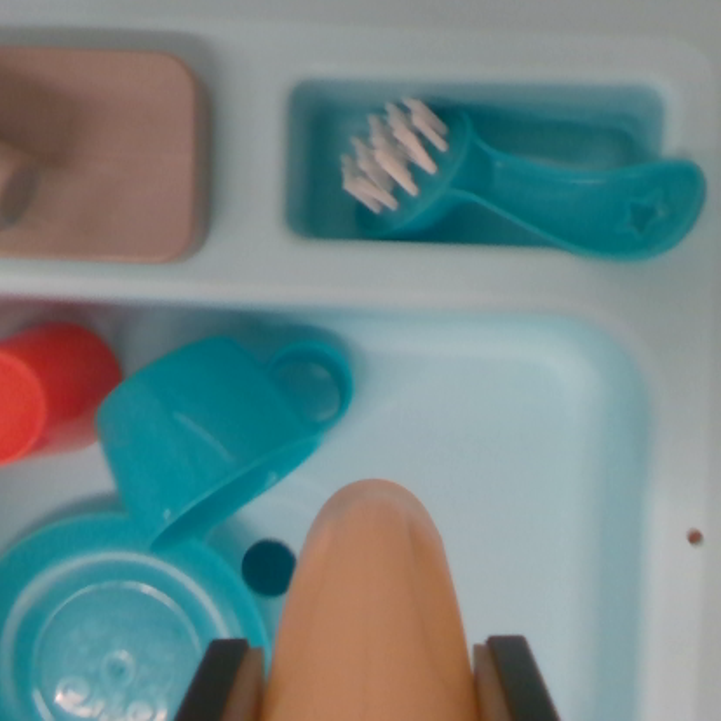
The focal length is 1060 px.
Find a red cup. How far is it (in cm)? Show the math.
Pixel: (20, 397)
Edge pixels: (10, 338), (36, 453)
Size in pixels = √((36 - 10)² + (453 - 338)²) = 118 px
True size ≈ 3.2 cm
Depth = focal length · true size / size in pixels = 1060 · 3.2 / 118 = 28.7 cm
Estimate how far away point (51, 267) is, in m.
0.26
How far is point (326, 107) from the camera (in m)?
0.28
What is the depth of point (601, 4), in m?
0.26
